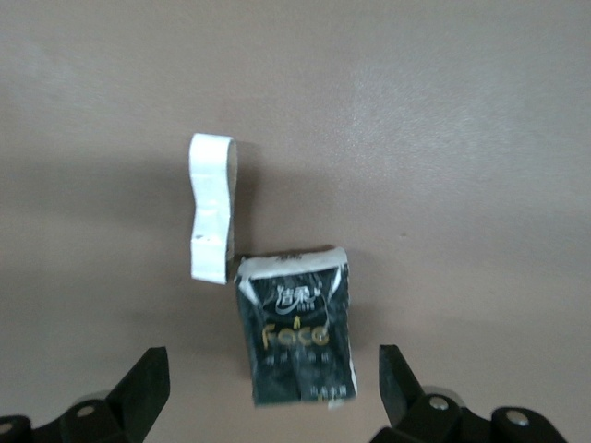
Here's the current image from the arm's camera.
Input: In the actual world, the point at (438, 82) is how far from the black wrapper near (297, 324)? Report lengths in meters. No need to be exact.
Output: 0.13 m
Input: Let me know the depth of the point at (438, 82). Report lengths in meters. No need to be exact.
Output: 0.17 m
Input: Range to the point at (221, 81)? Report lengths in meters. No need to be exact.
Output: 0.18 m
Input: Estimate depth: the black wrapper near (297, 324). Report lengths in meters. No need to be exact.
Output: 0.16 m
